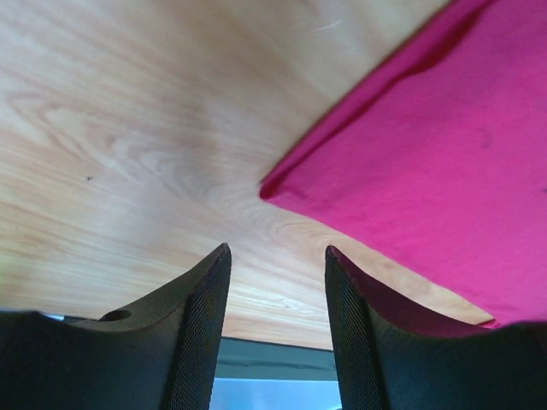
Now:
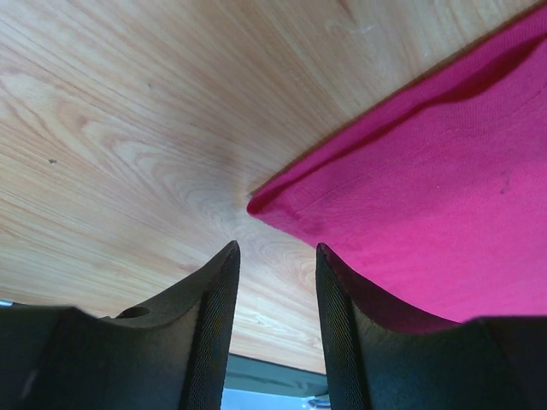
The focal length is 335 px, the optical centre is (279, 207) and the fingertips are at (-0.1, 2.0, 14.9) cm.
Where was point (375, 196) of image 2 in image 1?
[370, 167]
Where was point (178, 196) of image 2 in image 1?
[197, 193]
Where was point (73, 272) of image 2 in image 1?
[114, 279]
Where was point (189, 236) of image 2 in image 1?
[211, 229]
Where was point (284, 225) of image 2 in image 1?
[295, 206]
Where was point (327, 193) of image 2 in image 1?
[328, 171]
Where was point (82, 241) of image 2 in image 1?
[120, 248]
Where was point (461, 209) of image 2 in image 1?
[450, 168]
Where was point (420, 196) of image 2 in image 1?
[411, 161]
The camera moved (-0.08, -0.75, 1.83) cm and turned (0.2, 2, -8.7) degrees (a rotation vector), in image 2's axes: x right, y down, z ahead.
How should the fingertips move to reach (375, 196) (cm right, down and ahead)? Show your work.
Same point in image 1: (370, 167)
Lens distortion: small
Corrected for the turn = (370, 167) rotated by (-0.2, -2, 8.7) degrees = (362, 182)
Disparity in y = 182 - 196 = -14 px
Pixels from centre = 182 - 207 = -25 px
Depth = (focal length * move down - pixels from centre * move ahead) / disparity = (335 * (-0.75) - (-25) * 1.83) / (-14) = (-251.25 - (-45.75)) / (-14) = -205.5 / (-14) = 14.7 cm
Right of the camera = (x - centre x) * depth / focal length = (375 - 279) * 14.7 / 335 = 4.2 cm
Down from the camera = (y - centre y) * depth / focal length = (196 - 207) * 14.7 / 335 = -0.5 cm
Offset = (right, down, depth) - fingertips = (4.2, -0.5, 14.7) - (-0.1, 2.0, 14.9) = (4.3, -2.5, -0.2) cm
Between the fingers? no
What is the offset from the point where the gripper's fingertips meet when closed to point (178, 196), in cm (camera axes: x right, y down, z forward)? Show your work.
Same point in image 1: (197, 193)
Lens distortion: small
Corrected for the turn = (197, 193) rotated by (-0.2, -2, 8.7) degrees = (188, 181)
Disparity in y = 181 - 196 = -15 px
Pixels from centre = 181 - 207 = -26 px
Depth = (focal length * move down - pixels from centre * move ahead) / disparity = (335 * (-0.75) - (-26) * 1.83) / (-15) = (-251.25 - (-47.58)) / (-15) = -203.67 / (-15) = 13.6 cm
Right of the camera = (x - centre x) * depth / focal length = (178 - 279) * 13.6 / 335 = -4.1 cm
Down from the camera = (y - centre y) * depth / focal length = (196 - 207) * 13.6 / 335 = -0.4 cm
Offset = (right, down, depth) - fingertips = (-4.1, -0.4, 13.6) - (-0.1, 2.0, 14.9) = (-4.0, -2.4, -1.3) cm
Between the fingers? no
